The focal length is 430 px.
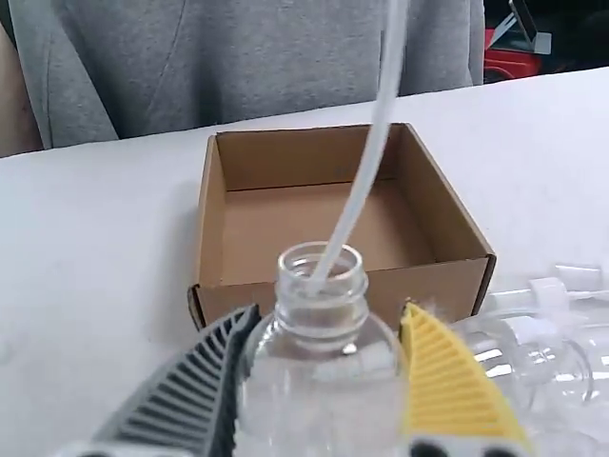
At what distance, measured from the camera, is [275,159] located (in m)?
0.363

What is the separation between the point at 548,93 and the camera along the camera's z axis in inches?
20.27

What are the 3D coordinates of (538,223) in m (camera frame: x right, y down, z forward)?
(0.179, -0.005, 0.332)

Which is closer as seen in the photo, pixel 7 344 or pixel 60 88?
pixel 7 344

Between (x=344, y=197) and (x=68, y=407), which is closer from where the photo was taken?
(x=68, y=407)

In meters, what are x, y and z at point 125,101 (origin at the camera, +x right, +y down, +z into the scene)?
(-0.231, -0.164, 0.551)

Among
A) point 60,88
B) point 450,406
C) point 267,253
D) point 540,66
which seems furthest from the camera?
point 540,66

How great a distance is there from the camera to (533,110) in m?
0.485

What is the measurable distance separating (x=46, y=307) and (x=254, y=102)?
12.95 inches

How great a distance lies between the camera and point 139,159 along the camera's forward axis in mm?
449

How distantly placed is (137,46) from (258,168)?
0.262 m

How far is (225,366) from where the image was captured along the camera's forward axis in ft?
0.325

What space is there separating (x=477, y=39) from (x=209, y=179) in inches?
19.56

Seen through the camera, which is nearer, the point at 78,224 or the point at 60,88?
the point at 78,224

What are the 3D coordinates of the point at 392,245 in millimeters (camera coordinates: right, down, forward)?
(64, 11, 317)

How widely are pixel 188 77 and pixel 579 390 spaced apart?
506 millimetres

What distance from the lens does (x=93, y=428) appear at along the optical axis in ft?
0.726

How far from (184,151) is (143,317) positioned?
0.743 feet

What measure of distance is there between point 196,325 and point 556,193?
1.009 feet

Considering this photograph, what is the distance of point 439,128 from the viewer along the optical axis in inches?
18.40

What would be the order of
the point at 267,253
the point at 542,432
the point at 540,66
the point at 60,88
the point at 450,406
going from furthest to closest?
1. the point at 540,66
2. the point at 60,88
3. the point at 267,253
4. the point at 542,432
5. the point at 450,406

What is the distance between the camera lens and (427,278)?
0.751ft

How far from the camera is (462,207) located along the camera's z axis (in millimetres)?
258
